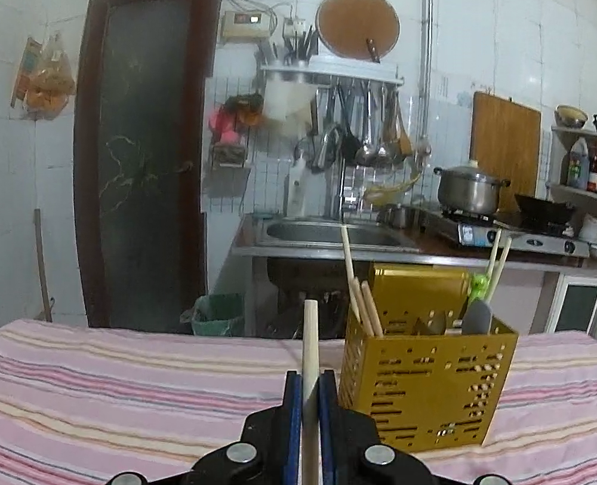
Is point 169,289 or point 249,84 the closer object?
point 249,84

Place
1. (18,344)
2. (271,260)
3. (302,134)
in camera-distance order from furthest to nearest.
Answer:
(302,134), (271,260), (18,344)

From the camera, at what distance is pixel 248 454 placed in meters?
0.07

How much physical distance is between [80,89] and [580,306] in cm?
240.3

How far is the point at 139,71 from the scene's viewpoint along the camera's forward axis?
4.662ft

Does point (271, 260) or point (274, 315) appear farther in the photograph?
point (274, 315)

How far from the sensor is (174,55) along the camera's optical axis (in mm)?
1416

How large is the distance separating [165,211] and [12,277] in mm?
791

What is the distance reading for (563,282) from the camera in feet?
3.80

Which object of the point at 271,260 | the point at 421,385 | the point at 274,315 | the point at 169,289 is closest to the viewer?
the point at 421,385

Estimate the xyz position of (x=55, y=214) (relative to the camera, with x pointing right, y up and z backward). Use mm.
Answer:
(-1177, 177, -1511)

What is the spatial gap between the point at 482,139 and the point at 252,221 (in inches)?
44.93

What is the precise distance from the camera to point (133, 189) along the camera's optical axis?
1.55 metres

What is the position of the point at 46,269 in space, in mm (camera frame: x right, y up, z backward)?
(-1283, -93, -1563)

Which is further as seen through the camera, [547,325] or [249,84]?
[249,84]

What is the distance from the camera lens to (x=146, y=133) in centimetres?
149.2

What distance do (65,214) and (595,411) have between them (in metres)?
1.96

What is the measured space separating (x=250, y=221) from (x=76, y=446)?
3.799 feet

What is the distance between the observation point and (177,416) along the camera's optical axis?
13.06 inches

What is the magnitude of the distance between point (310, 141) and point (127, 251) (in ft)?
3.17

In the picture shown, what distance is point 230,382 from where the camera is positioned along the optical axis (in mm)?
399

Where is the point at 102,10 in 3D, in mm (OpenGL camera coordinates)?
(-916, 1136, -1312)

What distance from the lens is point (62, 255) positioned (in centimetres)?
156.0
